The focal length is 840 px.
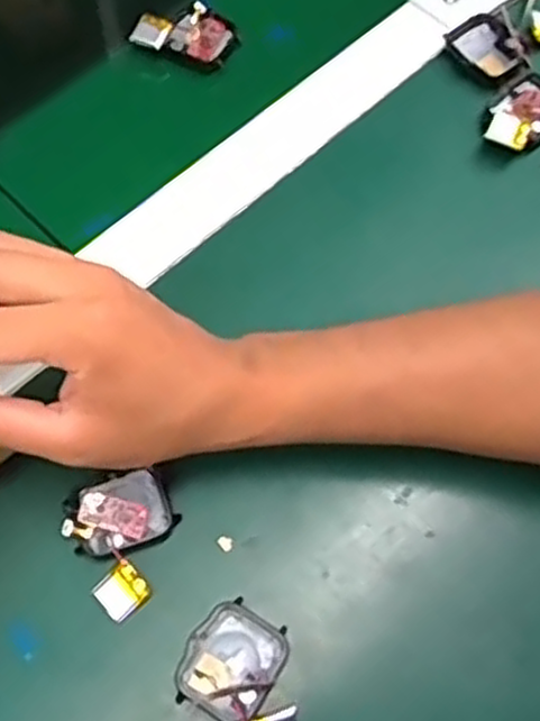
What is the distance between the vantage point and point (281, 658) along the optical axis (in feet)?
1.201

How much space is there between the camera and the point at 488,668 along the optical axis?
0.369 meters

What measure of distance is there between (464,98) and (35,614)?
0.357 m

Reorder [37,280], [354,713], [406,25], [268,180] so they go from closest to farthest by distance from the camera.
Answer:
1. [37,280]
2. [354,713]
3. [268,180]
4. [406,25]

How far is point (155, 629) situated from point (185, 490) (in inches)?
2.49

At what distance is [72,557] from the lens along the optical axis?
37.8 cm

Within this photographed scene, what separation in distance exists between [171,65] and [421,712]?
37.4cm

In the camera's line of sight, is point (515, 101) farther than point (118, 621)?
Yes

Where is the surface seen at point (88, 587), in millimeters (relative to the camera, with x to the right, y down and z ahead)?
(-81, 101, 374)

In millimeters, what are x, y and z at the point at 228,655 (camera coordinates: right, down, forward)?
(-18, 127, 366)

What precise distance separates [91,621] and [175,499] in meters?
0.065

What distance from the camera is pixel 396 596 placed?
38.2 centimetres

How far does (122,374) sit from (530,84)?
31.1 centimetres

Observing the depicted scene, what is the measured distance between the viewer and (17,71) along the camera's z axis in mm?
1261

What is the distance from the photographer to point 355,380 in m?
0.351

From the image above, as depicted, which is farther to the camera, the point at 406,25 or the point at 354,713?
the point at 406,25

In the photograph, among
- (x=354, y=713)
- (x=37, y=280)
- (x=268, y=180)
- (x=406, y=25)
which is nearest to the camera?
(x=37, y=280)

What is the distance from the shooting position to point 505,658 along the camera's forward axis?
37.1 centimetres

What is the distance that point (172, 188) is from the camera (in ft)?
1.691

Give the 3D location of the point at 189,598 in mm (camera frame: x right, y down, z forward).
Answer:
(-36, 106, 377)

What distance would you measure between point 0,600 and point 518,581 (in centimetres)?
23.0

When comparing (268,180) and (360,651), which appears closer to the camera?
(360,651)

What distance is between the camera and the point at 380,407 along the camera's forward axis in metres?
0.356
